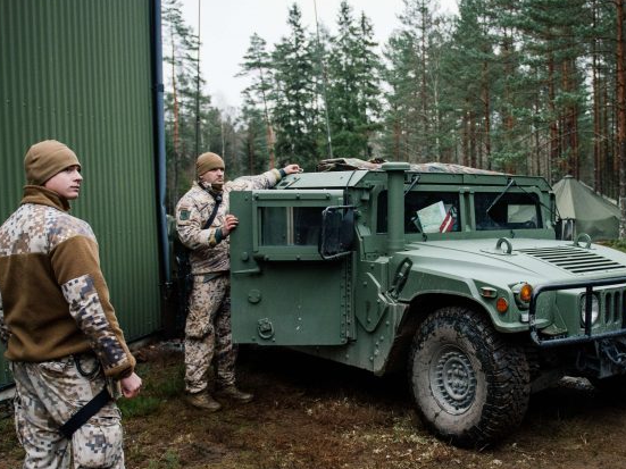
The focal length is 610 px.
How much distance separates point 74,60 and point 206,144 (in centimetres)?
4034

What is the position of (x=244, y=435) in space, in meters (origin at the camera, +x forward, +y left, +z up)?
(4.37, 0.48, -1.44)

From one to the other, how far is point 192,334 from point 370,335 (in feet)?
4.92

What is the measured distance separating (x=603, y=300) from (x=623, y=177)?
12949mm

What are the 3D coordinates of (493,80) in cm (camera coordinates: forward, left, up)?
(2454, -732, 622)

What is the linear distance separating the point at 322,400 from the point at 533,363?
194 cm

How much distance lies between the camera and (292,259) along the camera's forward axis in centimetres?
455

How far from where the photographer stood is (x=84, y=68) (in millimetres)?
6662

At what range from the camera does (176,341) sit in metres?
7.47

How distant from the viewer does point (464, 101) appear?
86.7ft

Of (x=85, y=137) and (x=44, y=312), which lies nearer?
(x=44, y=312)

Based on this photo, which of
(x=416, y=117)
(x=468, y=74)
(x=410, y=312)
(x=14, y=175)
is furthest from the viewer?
(x=416, y=117)

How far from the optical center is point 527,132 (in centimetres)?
2117

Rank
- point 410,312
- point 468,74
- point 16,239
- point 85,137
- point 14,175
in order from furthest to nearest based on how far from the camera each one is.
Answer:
point 468,74
point 85,137
point 14,175
point 410,312
point 16,239

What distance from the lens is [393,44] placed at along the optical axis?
1243 inches

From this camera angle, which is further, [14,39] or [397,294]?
[14,39]

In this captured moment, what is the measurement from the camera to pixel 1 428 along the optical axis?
185 inches

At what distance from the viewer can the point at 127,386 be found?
8.39ft

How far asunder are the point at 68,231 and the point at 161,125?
562cm

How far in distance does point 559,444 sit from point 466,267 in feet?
4.46

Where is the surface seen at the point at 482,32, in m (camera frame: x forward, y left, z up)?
(23.75, -6.60, 7.82)

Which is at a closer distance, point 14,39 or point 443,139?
point 14,39

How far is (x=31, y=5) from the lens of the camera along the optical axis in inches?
233
